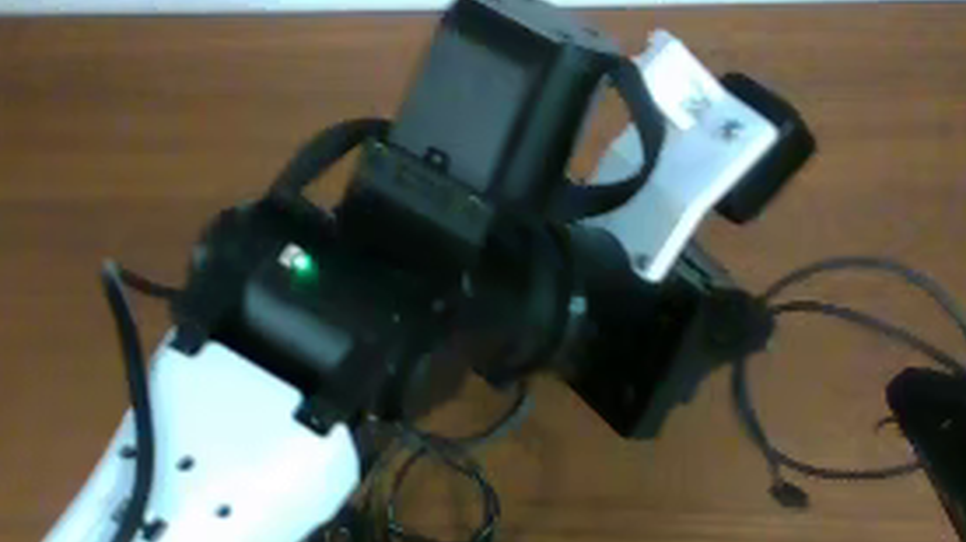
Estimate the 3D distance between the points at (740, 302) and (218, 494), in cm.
22.8
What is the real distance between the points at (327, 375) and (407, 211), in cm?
8.1
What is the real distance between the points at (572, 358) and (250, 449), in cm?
17.2
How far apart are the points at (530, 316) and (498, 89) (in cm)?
9.4
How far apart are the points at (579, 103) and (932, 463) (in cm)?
22.9
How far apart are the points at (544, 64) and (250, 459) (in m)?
0.156
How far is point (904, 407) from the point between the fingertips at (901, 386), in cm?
1.5
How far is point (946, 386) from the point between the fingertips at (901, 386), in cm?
2.0
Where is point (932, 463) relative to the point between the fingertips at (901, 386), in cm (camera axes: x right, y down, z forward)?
0.5, 3.3, -2.4
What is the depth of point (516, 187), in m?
0.525
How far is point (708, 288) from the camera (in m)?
0.578
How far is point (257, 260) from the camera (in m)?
0.479
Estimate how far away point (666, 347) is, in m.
0.587
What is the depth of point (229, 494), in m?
0.456
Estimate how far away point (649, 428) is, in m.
0.597
